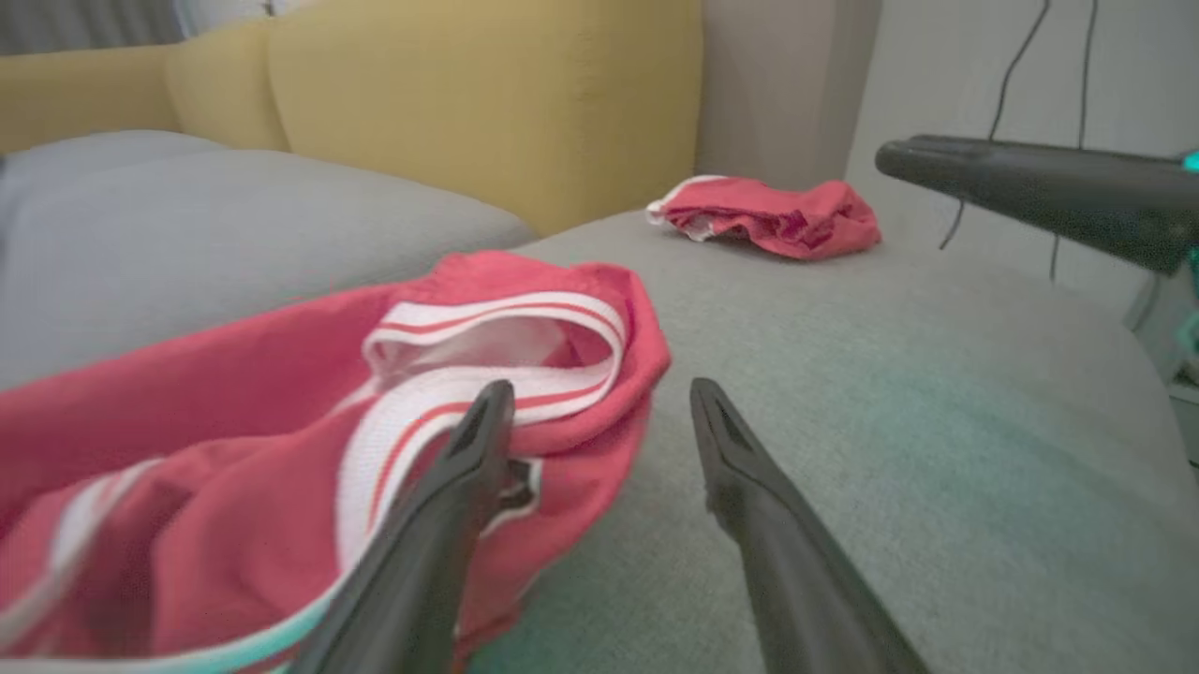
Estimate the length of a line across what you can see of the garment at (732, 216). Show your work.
Real span: about 19.6 cm
Edges: (646, 213), (875, 222)
Span in the image = sqrt((875 - 646)^2 + (222 - 213)^2) = 229 px
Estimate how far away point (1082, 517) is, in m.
0.169
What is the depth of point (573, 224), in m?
0.663
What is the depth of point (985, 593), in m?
0.140
